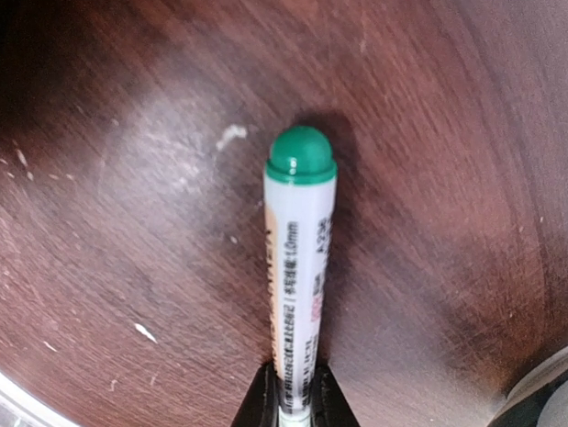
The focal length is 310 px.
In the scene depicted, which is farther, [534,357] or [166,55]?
[534,357]

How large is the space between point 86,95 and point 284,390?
0.303 feet

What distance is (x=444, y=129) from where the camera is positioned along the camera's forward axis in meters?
0.052

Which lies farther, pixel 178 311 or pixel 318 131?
pixel 178 311

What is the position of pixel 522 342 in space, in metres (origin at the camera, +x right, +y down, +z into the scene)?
(0.089, 0.049, 0.085)

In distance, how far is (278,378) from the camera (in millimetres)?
82

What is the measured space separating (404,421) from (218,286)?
115mm

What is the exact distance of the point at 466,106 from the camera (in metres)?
0.049

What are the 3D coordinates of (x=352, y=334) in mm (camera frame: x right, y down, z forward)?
(19, 34, 81)

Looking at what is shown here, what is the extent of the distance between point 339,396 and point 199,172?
0.064 meters

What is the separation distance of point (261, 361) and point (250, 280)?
0.035m

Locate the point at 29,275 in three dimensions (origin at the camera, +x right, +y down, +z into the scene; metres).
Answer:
(-0.085, 0.021, 0.079)

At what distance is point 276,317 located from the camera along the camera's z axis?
6.7 cm

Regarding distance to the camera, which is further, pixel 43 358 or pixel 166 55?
pixel 43 358

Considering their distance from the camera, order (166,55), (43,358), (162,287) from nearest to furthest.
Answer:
1. (166,55)
2. (162,287)
3. (43,358)

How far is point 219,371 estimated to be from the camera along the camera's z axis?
0.308ft

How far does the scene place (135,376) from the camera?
102 millimetres

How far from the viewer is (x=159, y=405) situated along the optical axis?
11.5 cm

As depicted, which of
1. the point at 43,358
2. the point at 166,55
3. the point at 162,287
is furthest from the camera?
the point at 43,358

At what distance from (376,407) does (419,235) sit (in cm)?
8.5

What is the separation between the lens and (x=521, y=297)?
0.073m

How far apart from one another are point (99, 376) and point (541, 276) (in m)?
0.171

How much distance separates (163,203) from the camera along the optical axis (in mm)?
63
